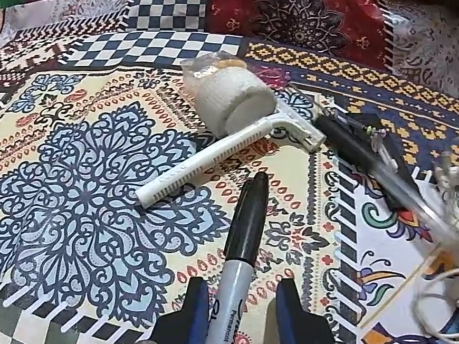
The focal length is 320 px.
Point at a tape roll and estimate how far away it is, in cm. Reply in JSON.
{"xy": [235, 100], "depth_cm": 14.5}
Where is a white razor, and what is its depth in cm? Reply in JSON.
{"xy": [221, 152], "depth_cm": 15.1}
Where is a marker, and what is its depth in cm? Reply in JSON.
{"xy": [227, 321], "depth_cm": 11.2}
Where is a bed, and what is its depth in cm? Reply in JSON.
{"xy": [295, 20], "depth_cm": 29.9}
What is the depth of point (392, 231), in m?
0.151
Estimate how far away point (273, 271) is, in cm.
13.4
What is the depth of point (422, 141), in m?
0.195
